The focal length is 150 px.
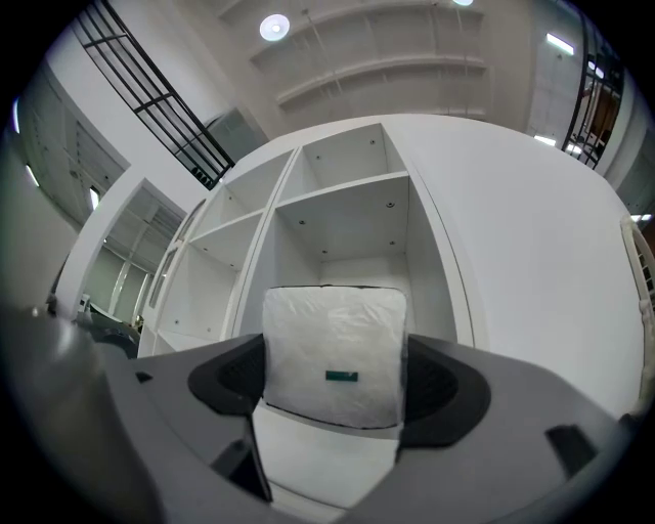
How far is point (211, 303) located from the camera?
490 mm

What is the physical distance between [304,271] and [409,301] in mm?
268

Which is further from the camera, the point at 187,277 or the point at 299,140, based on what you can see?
the point at 299,140

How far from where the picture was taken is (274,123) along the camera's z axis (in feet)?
9.07

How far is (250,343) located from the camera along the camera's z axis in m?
0.07

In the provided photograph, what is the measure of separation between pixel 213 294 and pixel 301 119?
13.931 feet

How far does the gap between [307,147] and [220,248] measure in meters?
0.44

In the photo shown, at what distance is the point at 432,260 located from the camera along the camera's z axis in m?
0.17

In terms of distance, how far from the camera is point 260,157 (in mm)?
1437

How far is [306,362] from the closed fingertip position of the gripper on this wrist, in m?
0.04

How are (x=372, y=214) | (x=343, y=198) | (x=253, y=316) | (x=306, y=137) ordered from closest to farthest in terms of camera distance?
(x=253, y=316) < (x=343, y=198) < (x=372, y=214) < (x=306, y=137)

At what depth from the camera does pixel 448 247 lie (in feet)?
0.46

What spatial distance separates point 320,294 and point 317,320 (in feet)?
0.04

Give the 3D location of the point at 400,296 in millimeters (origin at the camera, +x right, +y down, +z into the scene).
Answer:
(35, 18, 73)

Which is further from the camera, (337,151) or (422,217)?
(337,151)

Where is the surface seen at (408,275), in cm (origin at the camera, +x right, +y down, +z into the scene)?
(20.1, 3.7, 37.2)

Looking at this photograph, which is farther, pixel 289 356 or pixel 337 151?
pixel 337 151

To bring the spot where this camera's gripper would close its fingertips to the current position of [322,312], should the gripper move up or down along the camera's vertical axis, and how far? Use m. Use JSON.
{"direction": "up", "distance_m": 0.027}

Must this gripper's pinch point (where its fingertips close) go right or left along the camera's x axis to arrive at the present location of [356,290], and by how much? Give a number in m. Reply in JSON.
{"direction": "right", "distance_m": 0.020}

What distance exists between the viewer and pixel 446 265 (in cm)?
13.3

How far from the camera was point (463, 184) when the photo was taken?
0.44 metres

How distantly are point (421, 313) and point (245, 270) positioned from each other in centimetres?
32.3

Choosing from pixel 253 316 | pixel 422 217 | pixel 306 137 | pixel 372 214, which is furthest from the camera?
pixel 306 137

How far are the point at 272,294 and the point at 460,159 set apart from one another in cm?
89.3

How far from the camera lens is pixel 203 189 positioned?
1.53 metres

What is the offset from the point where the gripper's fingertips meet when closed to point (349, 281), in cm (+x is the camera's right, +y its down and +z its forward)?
(5.9, 0.4, 31.8)

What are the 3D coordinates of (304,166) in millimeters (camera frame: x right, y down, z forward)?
(-82, -297, 437)
